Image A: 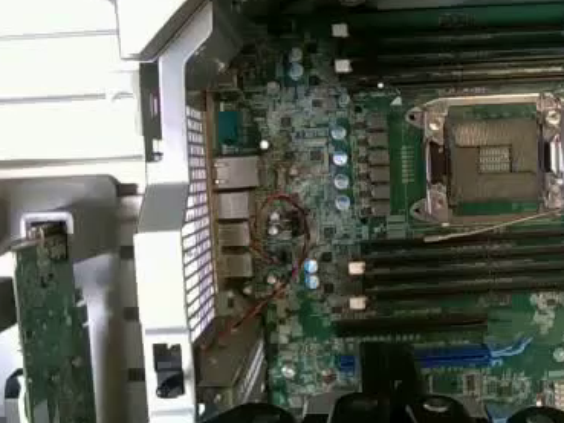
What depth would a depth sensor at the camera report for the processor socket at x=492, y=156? In this image, the depth of the processor socket at x=492, y=156 is roughly 0.346 m.
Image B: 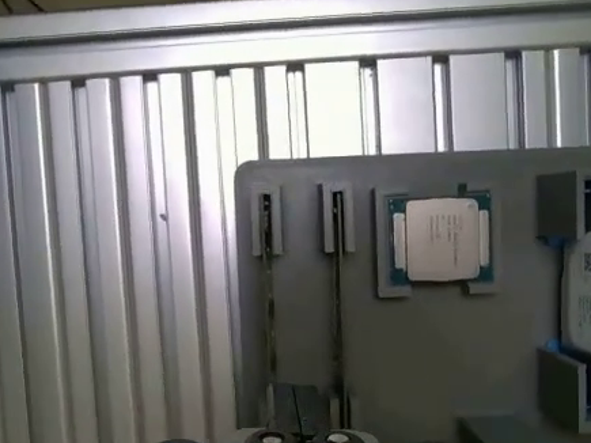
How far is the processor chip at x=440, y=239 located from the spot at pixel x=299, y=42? The distance from the processor chip at x=440, y=239 to the spot at pixel x=299, y=42 is 0.131 m.
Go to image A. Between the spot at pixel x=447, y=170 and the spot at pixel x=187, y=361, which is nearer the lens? Depth-wise, of the spot at pixel x=187, y=361 and the spot at pixel x=447, y=170, the nearer is the spot at pixel x=187, y=361.
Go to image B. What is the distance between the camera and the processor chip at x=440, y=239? The distance from the camera to the processor chip at x=440, y=239 is 0.280 m.
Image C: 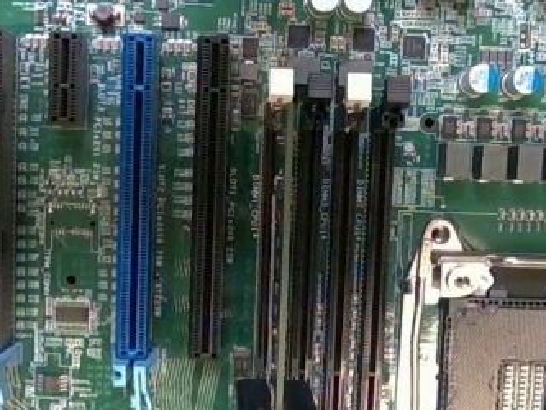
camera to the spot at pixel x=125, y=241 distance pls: By my estimate, the spot at pixel x=125, y=241 is 0.178 m from the camera.
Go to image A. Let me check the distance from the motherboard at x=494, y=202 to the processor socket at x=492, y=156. The direct distance between the motherboard at x=494, y=202 and the processor socket at x=492, y=156 works out to 0.027 m.
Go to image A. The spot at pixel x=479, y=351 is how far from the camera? The spot at pixel x=479, y=351 has a depth from the camera of 0.349 m.
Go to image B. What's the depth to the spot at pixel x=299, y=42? The spot at pixel x=299, y=42 lies at roughly 0.299 m from the camera.
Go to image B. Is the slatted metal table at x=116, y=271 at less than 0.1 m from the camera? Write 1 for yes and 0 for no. 0
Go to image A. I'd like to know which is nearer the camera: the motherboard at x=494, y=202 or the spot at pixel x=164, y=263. In the comparison between the motherboard at x=494, y=202 and the spot at pixel x=164, y=263, the closer to the camera is the spot at pixel x=164, y=263.
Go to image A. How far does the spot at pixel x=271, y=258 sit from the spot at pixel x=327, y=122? The spot at pixel x=327, y=122 and the spot at pixel x=271, y=258 sit about 0.087 m from each other.
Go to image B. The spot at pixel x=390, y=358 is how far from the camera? The photo places the spot at pixel x=390, y=358 at a depth of 0.292 m.
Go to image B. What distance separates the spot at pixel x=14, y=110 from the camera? The spot at pixel x=14, y=110 sits 0.295 m from the camera.
